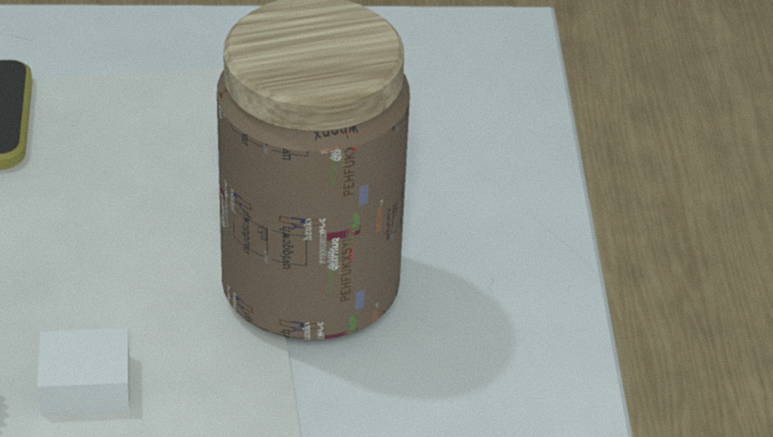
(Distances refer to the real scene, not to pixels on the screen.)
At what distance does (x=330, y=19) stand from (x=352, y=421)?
14.7 cm

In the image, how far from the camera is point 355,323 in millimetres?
741

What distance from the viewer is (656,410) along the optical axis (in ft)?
6.58

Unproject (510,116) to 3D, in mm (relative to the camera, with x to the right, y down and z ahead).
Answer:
(54, -45, 860)

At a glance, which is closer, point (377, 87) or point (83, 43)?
point (377, 87)

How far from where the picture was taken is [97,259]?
0.78 metres

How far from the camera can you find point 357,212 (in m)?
0.70

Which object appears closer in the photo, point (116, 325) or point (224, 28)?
point (116, 325)

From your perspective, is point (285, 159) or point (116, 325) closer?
point (285, 159)

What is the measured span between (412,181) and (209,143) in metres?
0.09

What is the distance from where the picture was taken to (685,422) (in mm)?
1994

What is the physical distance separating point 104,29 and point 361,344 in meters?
0.23

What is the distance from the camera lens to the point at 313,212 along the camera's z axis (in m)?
0.70

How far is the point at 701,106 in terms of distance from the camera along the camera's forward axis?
7.840ft

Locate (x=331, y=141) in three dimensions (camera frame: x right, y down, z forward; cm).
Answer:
(-1.9, -2.7, 68.0)

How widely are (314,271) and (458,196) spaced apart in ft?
0.39

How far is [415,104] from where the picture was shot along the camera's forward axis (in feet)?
2.83
